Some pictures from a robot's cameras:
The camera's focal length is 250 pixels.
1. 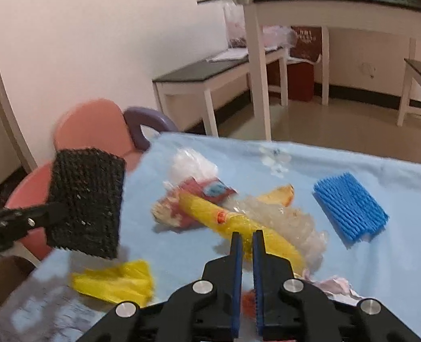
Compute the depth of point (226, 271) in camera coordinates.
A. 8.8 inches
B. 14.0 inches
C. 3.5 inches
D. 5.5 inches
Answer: C
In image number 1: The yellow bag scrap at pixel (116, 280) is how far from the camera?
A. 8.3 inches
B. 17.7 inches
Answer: A
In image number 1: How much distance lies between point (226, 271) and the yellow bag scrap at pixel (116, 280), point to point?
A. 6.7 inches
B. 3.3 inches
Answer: A
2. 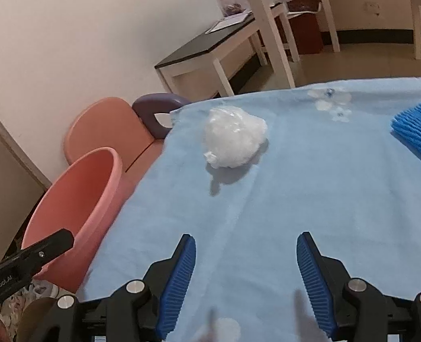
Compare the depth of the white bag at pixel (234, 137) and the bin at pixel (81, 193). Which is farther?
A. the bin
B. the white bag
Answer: A
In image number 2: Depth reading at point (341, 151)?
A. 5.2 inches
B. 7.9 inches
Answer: B
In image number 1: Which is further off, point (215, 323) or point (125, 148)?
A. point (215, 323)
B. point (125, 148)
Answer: B
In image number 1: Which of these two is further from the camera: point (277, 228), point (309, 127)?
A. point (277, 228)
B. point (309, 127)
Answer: B
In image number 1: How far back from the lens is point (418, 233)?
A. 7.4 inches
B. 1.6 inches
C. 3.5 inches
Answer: A
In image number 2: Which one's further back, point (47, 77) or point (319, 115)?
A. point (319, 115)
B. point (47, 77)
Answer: B
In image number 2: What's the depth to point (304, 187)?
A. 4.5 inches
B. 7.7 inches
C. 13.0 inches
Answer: B
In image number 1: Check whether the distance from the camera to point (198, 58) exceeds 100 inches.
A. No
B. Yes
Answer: A
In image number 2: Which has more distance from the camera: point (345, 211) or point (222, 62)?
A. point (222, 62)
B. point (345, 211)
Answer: A
